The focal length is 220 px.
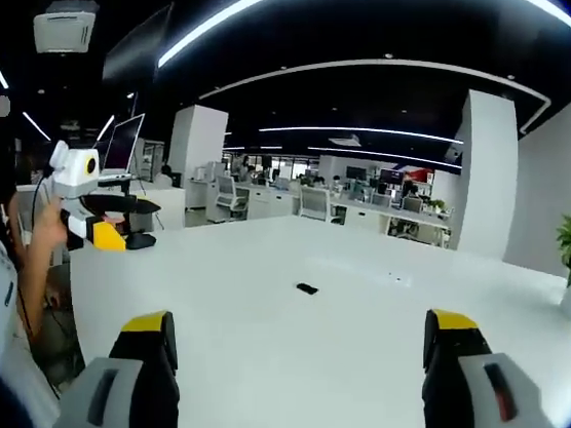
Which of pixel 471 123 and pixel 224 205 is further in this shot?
pixel 224 205

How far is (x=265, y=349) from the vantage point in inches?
9.37

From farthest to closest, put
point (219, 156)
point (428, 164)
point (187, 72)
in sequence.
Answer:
point (219, 156), point (428, 164), point (187, 72)

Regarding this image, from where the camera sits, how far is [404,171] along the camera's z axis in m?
4.497

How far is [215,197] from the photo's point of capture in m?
3.912

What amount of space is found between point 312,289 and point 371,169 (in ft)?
16.469

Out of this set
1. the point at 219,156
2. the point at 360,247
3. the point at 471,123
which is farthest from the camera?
the point at 219,156

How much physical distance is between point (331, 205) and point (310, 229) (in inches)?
80.90

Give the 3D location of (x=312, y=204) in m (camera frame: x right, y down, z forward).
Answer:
(0.350, -0.120, 2.782)

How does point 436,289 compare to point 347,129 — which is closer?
point 436,289

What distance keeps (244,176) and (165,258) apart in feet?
16.272

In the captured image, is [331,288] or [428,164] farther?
[428,164]

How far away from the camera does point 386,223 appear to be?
2.627 metres

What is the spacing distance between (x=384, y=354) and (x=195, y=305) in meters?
0.297

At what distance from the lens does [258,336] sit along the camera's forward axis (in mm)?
263

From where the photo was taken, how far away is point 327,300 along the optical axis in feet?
1.243

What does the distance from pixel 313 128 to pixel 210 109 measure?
2601mm

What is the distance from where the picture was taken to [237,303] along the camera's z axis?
1.118 feet

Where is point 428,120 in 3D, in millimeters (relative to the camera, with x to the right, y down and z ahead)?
(2931, -1999, 3475)

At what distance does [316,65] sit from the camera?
263.8 cm

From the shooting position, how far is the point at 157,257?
1.533 ft

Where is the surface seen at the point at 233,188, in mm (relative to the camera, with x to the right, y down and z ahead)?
(-852, -423, 3469)

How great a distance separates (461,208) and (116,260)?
3520 mm
